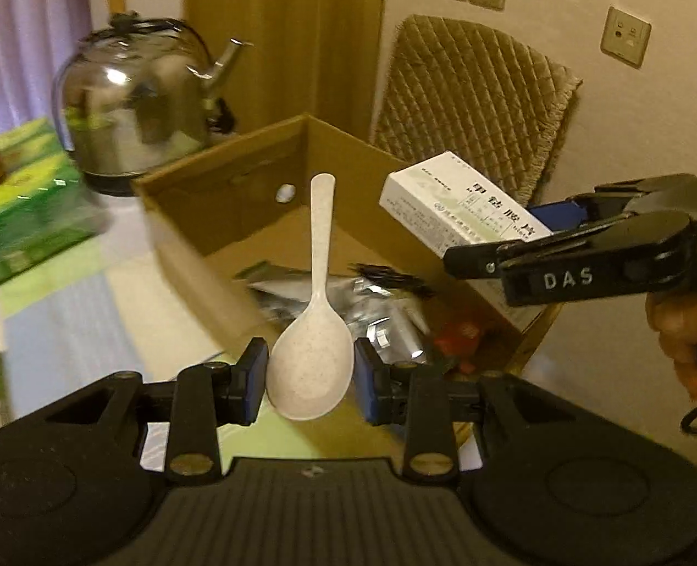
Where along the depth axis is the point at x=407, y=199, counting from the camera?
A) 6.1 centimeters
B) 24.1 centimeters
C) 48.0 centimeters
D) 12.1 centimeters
B
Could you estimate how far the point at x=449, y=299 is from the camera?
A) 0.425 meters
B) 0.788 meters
A
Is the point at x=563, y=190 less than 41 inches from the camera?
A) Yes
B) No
A
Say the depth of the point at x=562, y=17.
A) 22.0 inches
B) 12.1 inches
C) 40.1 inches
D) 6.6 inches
A
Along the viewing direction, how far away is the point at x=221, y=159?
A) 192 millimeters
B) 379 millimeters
B
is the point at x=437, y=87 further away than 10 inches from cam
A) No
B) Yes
B
